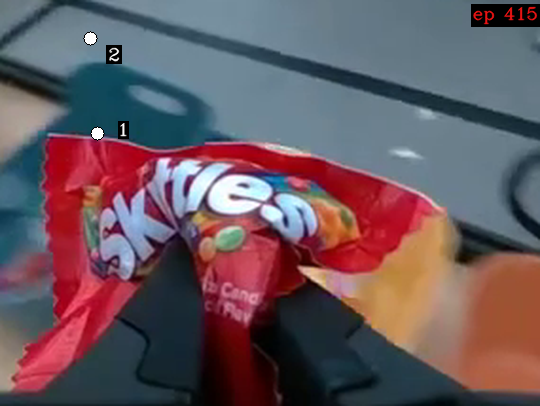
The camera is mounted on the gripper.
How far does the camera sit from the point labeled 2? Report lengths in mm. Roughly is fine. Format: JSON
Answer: {"estimate_mm": 2143}
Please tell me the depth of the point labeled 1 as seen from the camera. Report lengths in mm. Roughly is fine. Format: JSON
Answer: {"estimate_mm": 498}
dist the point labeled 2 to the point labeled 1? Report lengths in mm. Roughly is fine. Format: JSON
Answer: {"estimate_mm": 1808}
